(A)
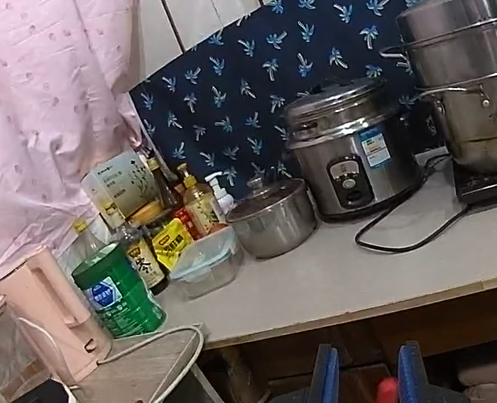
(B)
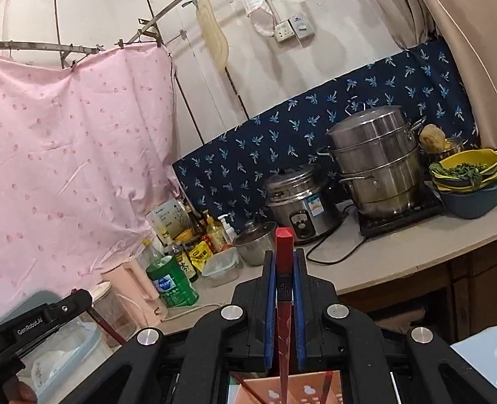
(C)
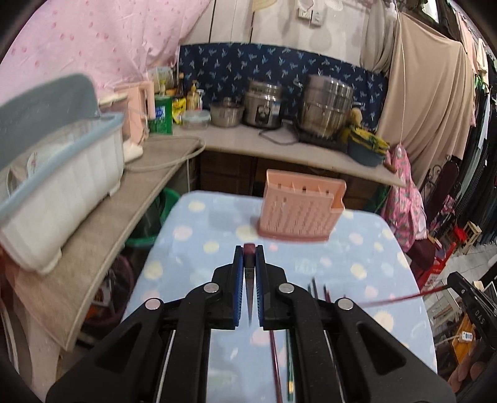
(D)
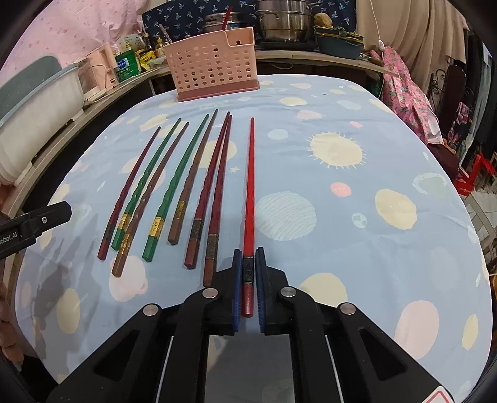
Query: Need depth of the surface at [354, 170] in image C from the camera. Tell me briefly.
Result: Close to 78.0cm.
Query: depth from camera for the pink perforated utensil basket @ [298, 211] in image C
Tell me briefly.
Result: Its depth is about 38.9cm.
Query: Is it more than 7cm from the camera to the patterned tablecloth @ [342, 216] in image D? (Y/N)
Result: Y
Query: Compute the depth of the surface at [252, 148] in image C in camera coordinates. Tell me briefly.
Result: I'd estimate 77.6cm.
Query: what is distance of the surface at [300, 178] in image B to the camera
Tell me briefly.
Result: Somewhere near 94.7cm.
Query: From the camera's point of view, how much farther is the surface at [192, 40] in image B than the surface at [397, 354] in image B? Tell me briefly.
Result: About 119.8cm.
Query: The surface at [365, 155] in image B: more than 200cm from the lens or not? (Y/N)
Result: N
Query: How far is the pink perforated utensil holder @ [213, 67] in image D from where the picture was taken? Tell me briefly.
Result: Around 30.7cm.
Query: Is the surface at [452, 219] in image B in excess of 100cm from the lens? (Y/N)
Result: N
